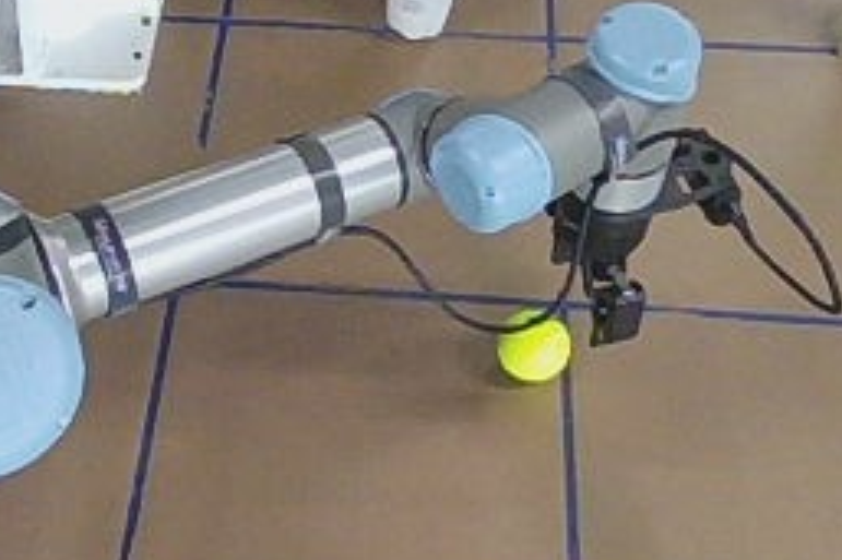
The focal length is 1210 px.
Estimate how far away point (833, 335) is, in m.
1.212
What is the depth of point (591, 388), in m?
1.180
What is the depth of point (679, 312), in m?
1.230
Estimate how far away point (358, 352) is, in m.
1.203
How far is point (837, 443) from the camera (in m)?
1.144
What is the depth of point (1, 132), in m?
1.369
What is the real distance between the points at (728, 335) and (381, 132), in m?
0.515
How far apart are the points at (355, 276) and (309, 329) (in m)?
0.080
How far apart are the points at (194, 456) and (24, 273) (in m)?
0.508
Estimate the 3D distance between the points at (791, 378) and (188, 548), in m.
0.608
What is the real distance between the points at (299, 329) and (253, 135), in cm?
27.3
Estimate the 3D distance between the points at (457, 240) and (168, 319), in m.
0.317
